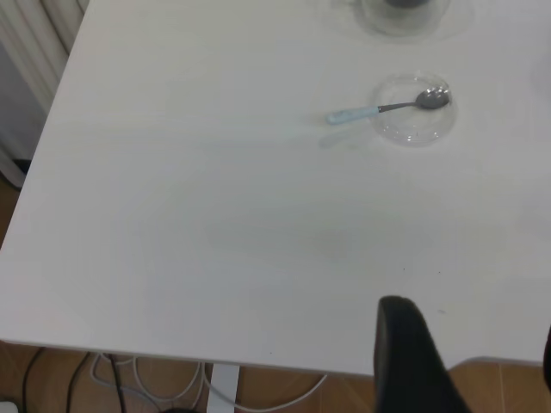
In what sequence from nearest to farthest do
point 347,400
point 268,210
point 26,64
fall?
point 268,210
point 26,64
point 347,400

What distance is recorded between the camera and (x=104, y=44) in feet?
2.01

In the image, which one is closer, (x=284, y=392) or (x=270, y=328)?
(x=270, y=328)

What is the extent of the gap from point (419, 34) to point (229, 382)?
95.3cm

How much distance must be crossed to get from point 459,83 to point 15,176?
127.5 centimetres

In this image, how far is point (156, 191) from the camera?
1.724 feet

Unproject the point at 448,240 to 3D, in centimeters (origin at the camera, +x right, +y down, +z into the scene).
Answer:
(15.5, 2.6, 49.3)

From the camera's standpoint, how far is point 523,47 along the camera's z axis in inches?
23.22

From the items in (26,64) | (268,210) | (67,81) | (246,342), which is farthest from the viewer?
(26,64)

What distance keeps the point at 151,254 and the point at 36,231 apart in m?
0.12

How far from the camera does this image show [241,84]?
0.58 m

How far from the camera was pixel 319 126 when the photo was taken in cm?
55.4

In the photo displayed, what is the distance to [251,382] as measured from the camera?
127.6 centimetres

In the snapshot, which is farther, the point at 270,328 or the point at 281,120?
the point at 281,120

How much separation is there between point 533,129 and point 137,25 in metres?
0.45

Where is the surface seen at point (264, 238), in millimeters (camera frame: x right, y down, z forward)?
(-16, 25, 499)

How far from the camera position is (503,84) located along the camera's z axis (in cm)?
56.8

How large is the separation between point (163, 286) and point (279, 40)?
12.30 inches

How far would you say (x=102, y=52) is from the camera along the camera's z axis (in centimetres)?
60.7

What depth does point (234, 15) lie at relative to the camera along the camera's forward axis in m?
0.63

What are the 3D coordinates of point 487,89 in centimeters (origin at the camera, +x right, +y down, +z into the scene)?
(21.9, -13.1, 56.6)

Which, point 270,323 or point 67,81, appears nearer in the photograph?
point 270,323

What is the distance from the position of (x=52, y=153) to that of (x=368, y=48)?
0.36m
